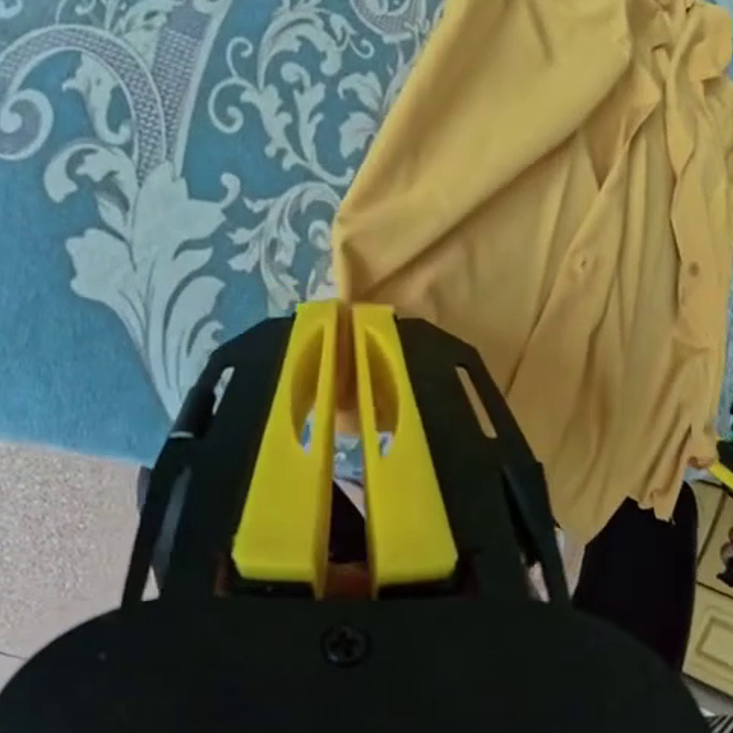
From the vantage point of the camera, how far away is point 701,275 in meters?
0.436

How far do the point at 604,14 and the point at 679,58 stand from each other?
0.220m

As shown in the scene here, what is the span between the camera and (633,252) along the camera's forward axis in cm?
37.4

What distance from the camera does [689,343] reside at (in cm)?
46.2

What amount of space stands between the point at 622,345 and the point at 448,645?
1.360ft

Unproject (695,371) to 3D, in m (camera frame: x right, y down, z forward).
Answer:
(0.436, 0.016, 0.472)

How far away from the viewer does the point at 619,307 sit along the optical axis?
1.223ft

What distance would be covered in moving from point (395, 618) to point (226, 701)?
0.025 metres

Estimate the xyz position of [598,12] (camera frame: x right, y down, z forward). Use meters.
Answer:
(0.238, -0.340, 0.294)

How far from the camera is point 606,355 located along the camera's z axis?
14.47 inches

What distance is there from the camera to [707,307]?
45.5cm

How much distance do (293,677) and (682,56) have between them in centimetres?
72.0

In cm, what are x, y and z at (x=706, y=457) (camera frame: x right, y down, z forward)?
(48.0, 13.9, 49.3)

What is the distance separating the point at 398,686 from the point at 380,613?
0.035 feet

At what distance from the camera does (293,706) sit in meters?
0.044

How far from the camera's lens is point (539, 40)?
272mm

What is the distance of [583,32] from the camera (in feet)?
0.961
